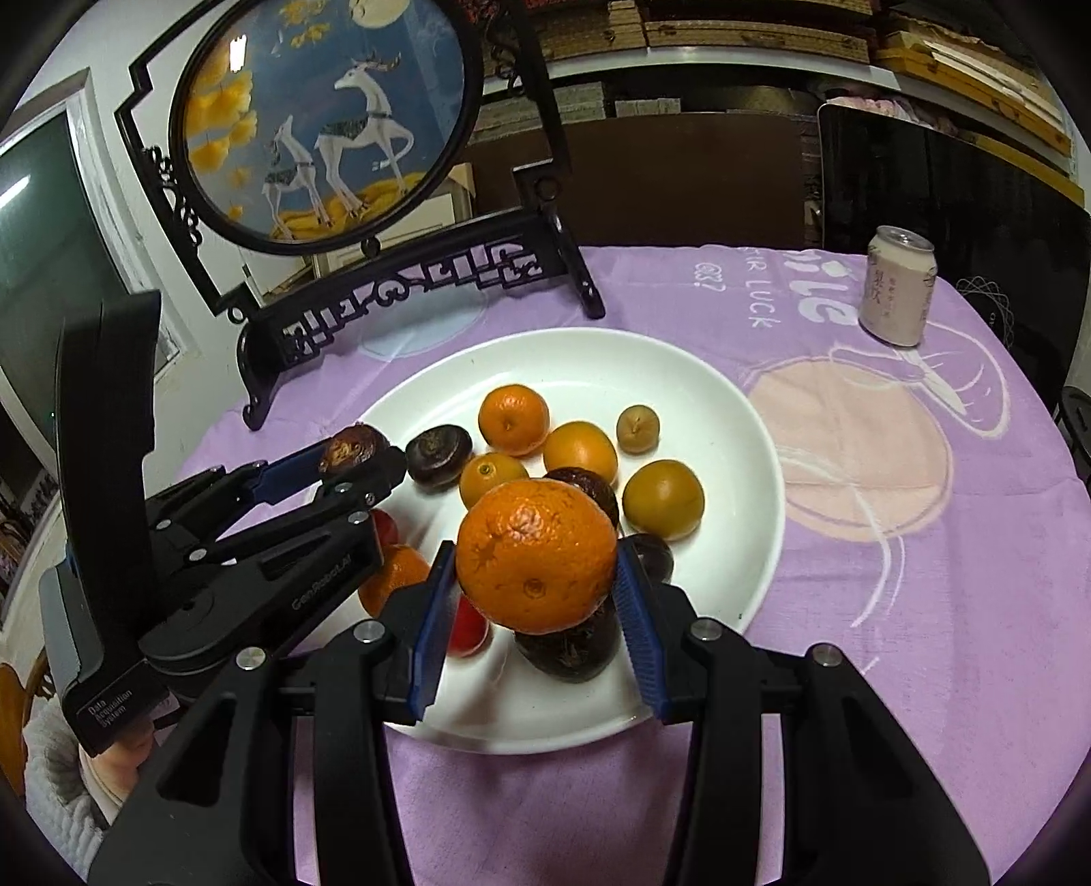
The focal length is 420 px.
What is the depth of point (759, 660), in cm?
6.9
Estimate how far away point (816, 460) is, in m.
0.20
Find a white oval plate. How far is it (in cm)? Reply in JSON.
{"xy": [494, 705], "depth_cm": 14.7}
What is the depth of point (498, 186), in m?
0.94
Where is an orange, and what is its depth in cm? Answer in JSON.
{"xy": [536, 552], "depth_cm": 10.1}
